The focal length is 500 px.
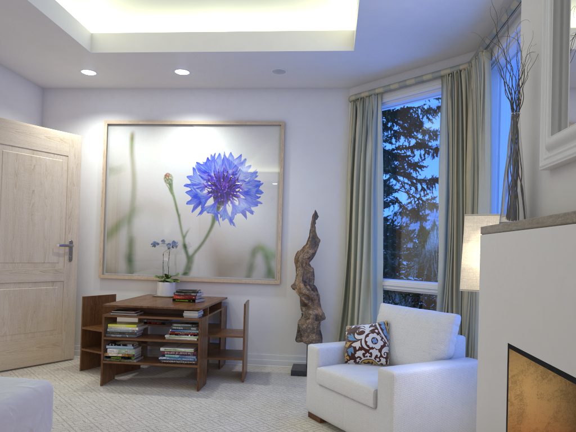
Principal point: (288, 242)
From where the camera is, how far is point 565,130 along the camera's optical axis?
126 centimetres

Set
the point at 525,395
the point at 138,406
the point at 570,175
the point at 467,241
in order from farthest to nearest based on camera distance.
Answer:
the point at 138,406 > the point at 467,241 > the point at 525,395 > the point at 570,175

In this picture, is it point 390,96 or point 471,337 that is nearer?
point 471,337

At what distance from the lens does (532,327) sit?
4.17ft

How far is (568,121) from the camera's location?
1.30 m

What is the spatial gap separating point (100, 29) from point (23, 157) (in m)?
1.21

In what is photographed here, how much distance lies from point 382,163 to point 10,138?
3.02 metres

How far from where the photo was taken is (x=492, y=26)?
3181 mm

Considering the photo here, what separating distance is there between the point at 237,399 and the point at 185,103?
8.81ft

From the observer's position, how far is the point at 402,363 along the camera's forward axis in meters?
2.94

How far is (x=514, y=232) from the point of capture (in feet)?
4.64

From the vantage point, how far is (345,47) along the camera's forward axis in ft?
11.9

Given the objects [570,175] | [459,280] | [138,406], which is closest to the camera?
[570,175]

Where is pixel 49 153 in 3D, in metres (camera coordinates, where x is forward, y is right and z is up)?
(4.27, -2.05, 0.76)

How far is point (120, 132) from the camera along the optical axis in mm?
4620

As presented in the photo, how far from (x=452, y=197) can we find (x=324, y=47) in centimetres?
143

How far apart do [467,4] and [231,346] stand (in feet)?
10.6

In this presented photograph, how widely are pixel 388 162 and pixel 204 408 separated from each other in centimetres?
244

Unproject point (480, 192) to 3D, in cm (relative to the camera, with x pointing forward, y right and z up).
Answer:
(321, 124, 33)

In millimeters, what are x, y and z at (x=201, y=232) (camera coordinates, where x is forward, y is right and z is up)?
(4533, -786, 93)

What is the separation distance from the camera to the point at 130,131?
4.61 metres

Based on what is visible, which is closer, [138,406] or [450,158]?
[138,406]

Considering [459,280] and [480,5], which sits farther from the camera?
[459,280]
